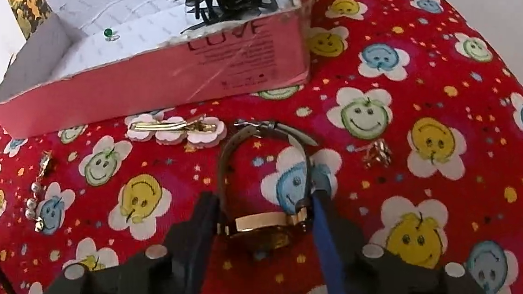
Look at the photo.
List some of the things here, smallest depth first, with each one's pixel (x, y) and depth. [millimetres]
hair clip: [378, 151]; 128 mm
hair clip: [203, 131]; 154 mm

